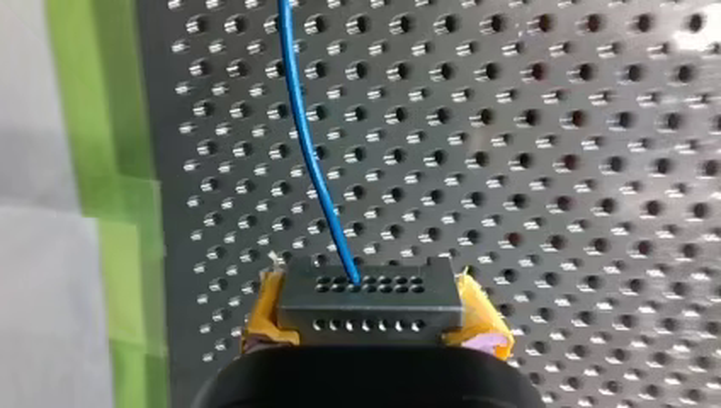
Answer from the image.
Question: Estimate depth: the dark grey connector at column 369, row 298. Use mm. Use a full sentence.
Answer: Looking through the camera, the dark grey connector at column 369, row 298 is about 112 mm away.

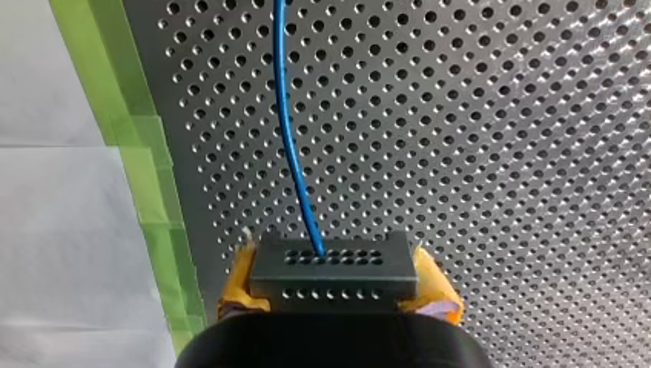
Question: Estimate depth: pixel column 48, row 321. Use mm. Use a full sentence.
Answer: Looking through the camera, pixel column 48, row 321 is about 524 mm away.

